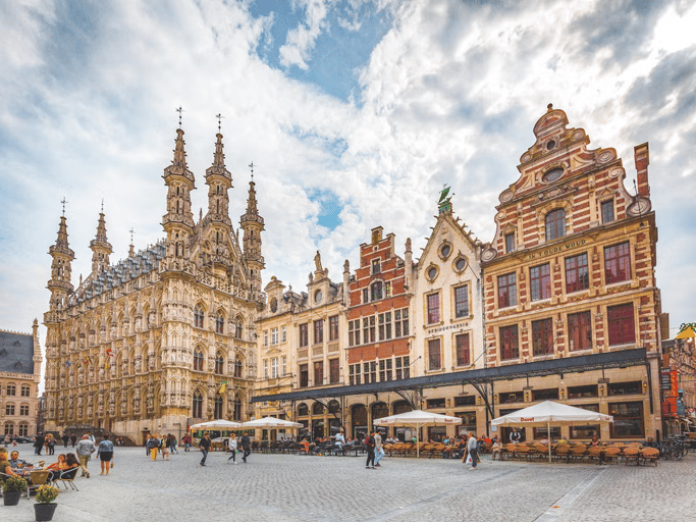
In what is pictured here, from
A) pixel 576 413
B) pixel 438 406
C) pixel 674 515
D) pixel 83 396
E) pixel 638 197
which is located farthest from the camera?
pixel 83 396

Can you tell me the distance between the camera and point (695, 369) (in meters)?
65.7

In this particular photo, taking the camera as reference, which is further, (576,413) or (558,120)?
(558,120)

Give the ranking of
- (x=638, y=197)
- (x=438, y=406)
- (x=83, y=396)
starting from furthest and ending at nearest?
(x=83, y=396) → (x=438, y=406) → (x=638, y=197)

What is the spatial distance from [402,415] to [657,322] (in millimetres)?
13007

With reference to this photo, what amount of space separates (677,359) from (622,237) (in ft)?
79.3

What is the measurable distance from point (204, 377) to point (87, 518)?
4639 cm

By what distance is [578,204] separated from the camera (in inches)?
1245

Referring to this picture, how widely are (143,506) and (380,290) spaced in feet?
92.6

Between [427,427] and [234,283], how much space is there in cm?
3371

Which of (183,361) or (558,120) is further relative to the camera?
(183,361)

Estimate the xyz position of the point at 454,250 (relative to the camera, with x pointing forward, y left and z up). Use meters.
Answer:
(36.86, -6.74, 0.67)

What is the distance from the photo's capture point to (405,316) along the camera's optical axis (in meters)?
38.8

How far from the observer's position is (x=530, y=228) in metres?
33.5

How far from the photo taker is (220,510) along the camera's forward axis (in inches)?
495

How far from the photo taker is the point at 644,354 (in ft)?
81.0

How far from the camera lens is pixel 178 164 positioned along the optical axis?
195 ft

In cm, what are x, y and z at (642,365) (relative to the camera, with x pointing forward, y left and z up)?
(2743, -1379, -489)

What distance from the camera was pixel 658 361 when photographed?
1066 inches

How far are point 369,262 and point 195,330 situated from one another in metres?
23.6

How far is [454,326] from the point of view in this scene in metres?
35.9

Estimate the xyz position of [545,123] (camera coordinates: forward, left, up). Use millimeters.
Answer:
(34125, -11524, 7988)

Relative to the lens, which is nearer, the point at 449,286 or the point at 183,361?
the point at 449,286
